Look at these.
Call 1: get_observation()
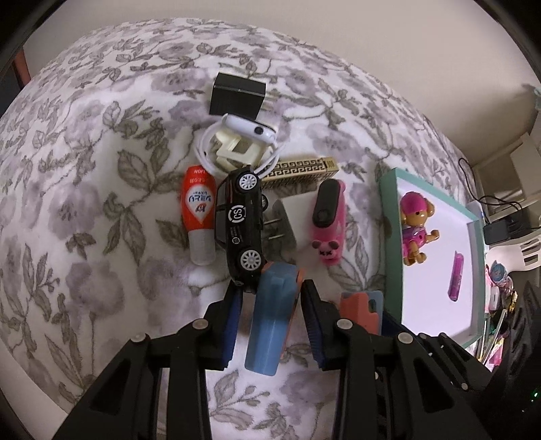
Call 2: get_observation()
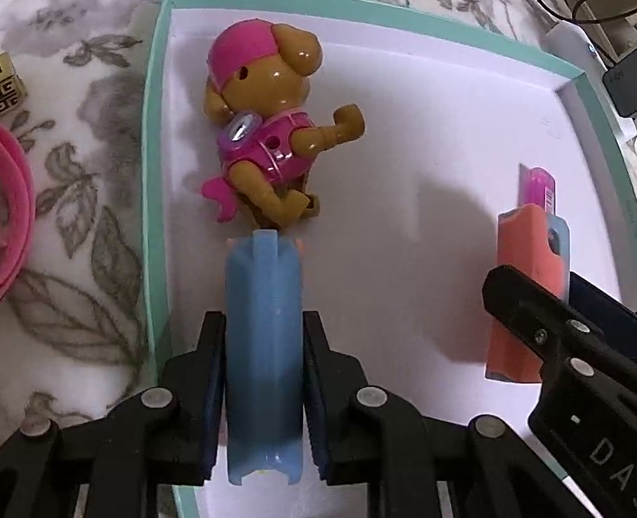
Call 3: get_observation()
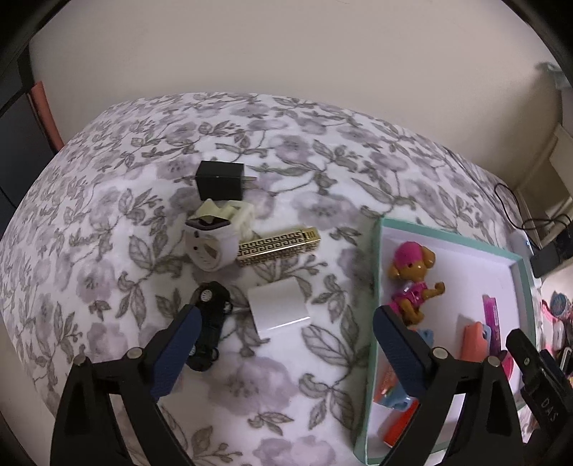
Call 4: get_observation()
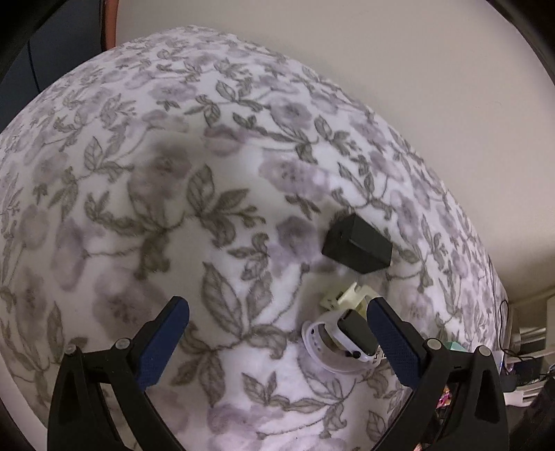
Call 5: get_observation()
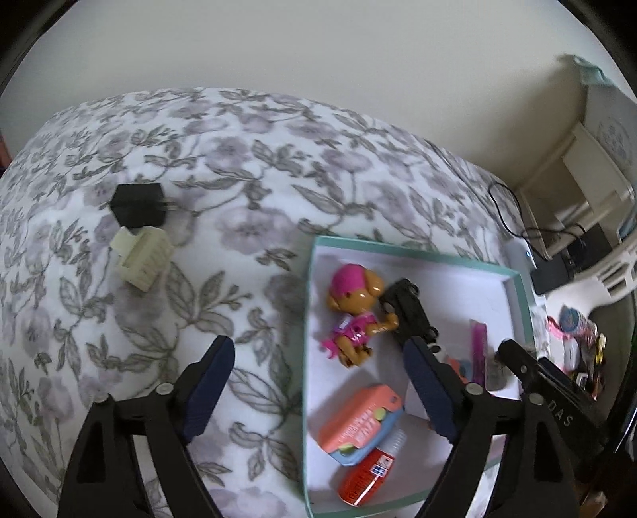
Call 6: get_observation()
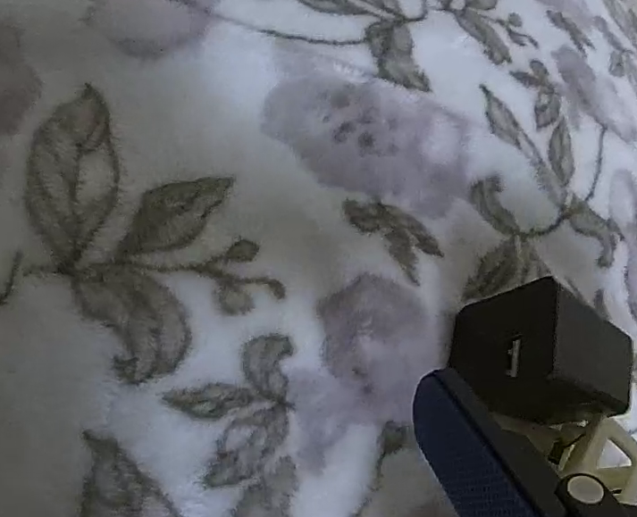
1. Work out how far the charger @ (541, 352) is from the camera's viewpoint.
0.134 m
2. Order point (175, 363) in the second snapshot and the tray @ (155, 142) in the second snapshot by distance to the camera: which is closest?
Point (175, 363) in the second snapshot
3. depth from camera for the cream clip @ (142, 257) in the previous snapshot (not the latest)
0.161 m
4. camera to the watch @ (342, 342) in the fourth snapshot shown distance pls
0.121 m
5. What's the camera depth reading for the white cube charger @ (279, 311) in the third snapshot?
0.162 m
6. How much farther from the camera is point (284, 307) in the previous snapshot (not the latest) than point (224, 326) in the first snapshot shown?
0.121 m
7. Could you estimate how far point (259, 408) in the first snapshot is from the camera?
0.127 m
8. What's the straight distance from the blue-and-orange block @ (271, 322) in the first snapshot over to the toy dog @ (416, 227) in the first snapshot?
0.181 m
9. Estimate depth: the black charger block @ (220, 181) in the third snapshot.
0.219 m
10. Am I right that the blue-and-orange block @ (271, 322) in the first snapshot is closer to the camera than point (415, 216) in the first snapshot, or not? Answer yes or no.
Yes
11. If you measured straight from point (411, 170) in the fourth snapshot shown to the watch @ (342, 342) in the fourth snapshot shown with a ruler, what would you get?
0.315 m
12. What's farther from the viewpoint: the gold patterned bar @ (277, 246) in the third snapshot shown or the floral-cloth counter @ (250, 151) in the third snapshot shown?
The floral-cloth counter
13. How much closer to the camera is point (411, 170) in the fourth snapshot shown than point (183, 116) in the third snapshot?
0.066 m
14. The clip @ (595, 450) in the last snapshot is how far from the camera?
0.153 m
